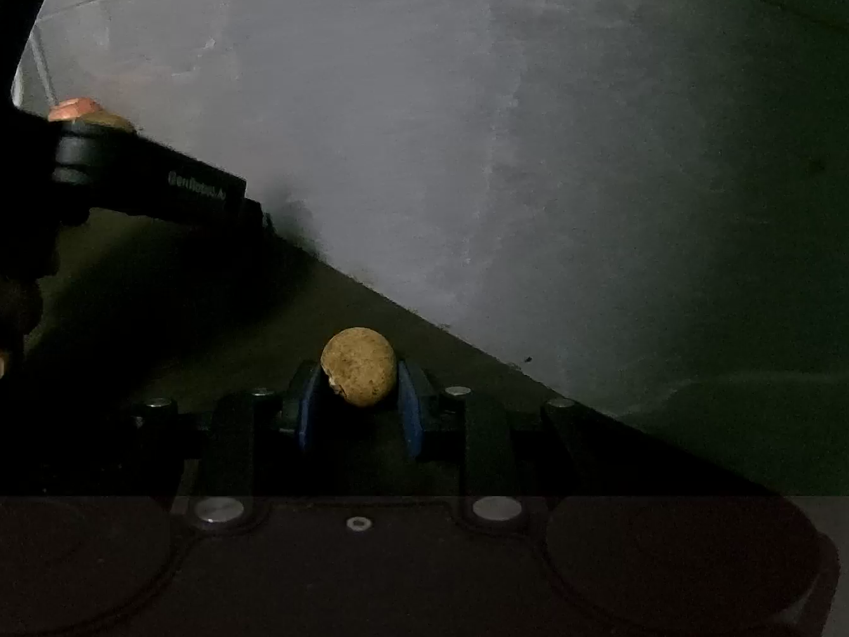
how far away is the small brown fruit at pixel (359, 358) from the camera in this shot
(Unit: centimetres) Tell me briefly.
The camera sees the small brown fruit at pixel (359, 358) at a depth of 14.1 centimetres.

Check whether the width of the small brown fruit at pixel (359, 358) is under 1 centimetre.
No

